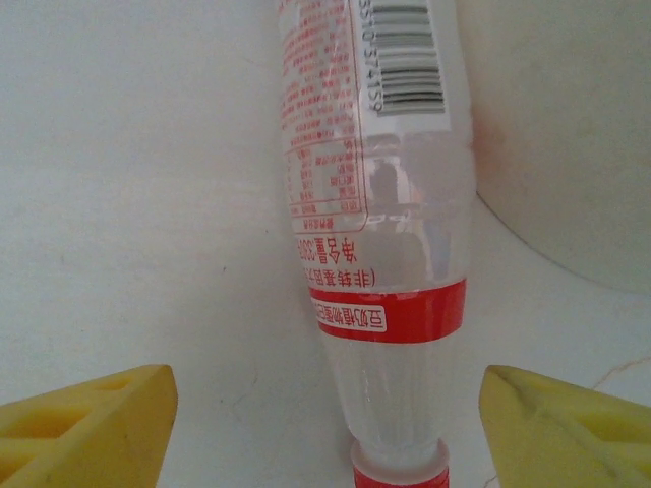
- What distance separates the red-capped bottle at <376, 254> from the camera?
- 3.9 in
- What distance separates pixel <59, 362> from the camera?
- 5.0 in
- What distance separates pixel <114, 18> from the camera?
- 5.4 in
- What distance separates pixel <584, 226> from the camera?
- 5.0 in
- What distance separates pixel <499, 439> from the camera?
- 3.4 in
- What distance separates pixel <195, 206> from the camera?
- 5.4 in
